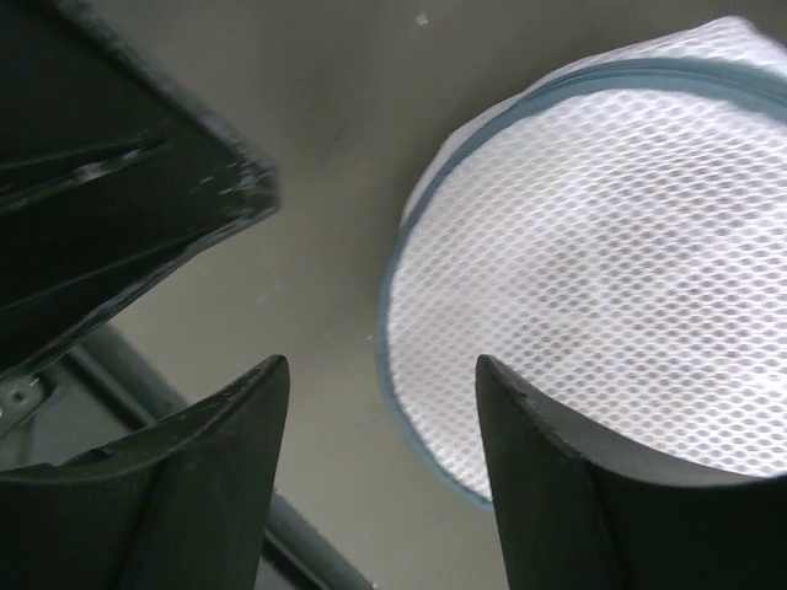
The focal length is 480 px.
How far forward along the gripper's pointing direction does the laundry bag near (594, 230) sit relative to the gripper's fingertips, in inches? 1.4 inches
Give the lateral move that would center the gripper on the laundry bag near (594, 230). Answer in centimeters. right: 6.8 centimeters
